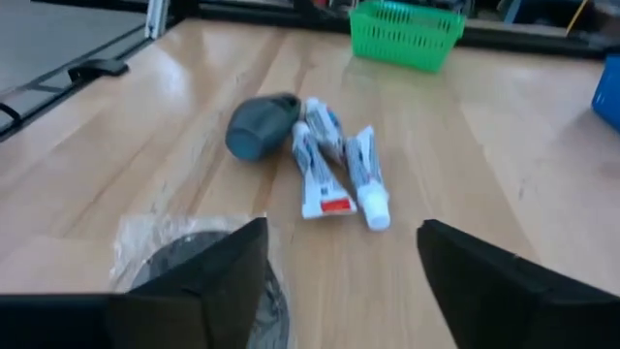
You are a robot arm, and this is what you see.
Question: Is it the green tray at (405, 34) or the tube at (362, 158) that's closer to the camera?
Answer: The tube.

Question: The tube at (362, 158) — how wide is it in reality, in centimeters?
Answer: 2.2 centimeters.

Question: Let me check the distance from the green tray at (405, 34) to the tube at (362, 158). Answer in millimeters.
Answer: 255 millimeters.

